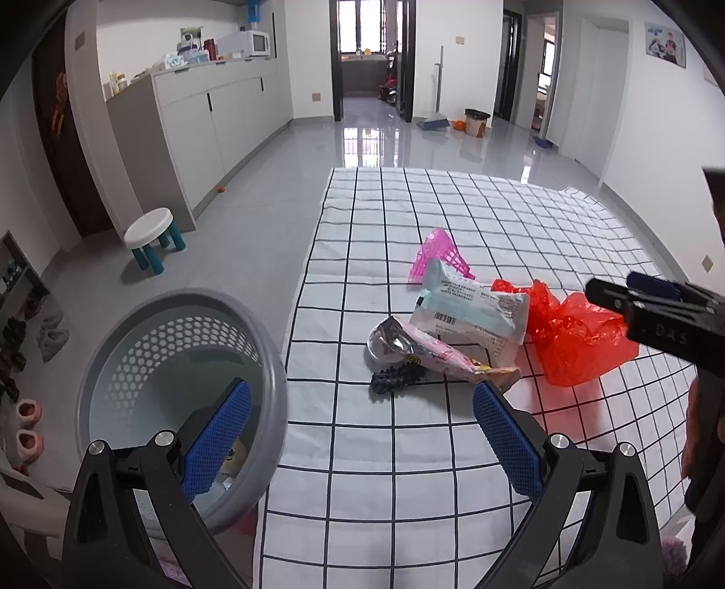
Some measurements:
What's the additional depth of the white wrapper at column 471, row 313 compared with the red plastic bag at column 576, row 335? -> 2.1 in, approximately.
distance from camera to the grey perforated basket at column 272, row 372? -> It's about 8.3 in away.
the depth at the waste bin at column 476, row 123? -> 83.3 in, roughly.
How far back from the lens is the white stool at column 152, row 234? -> Somewhere near 33.9 in.
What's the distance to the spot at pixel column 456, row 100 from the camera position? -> Depth: 85.9 in.
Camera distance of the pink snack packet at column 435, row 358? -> Somewhere near 8.1 in.
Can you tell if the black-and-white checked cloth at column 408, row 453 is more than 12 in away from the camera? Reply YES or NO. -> NO
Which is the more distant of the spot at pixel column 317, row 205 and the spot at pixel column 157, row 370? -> The spot at pixel column 317, row 205 is further away.
